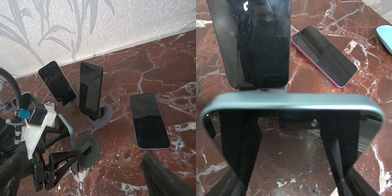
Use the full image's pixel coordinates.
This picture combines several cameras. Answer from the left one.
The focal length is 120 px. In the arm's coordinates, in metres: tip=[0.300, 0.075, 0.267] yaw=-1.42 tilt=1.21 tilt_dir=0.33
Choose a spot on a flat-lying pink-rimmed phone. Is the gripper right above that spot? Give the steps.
Flat-lying pink-rimmed phone: at (149, 119)
Where the gripper would land: (129, 186)
Offset right in the image ≈ 0.084 m
Offset up in the image ≈ 0.132 m
Image right, in the arm's axes = (cos(yaw), sin(yaw)) = (cos(-1.42), sin(-1.42)) = (0.150, -0.989)
Image up, in the arm's axes = (-sin(yaw), cos(yaw)) = (0.989, 0.150)
Move = offset right × image right + offset up × image up = 0.084 × (0.150, -0.989) + 0.132 × (0.989, 0.150) = (0.143, -0.063) m
Goal = tip + move = (0.300, 0.075) + (0.143, -0.063) = (0.443, 0.012) m
Distance to move = √(0.143² + (-0.063)²) = 0.156 m
Lined up (within 0.02 m)? 0.156 ≥ 0.02, so no
